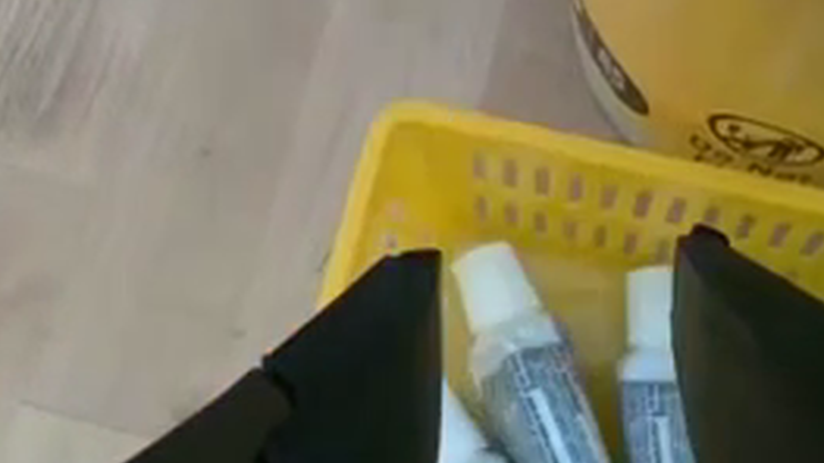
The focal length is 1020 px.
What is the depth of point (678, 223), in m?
0.21
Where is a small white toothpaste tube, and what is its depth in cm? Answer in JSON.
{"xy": [521, 355], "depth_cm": 21.8}
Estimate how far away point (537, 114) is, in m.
0.26
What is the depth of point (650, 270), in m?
0.23
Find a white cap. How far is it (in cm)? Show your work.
Position in the image: (499, 298)
Endpoints: (480, 249), (506, 319)
Size in the image = sqrt((506 - 480)^2 + (319 - 249)^2) = 75 px
True size: about 1.7 cm
Distance from the camera = focal length * true size / size in the image = 1020 * 1.7 / 75 = 23.1 cm
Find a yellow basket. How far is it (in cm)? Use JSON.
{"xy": [471, 179], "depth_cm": 21.8}
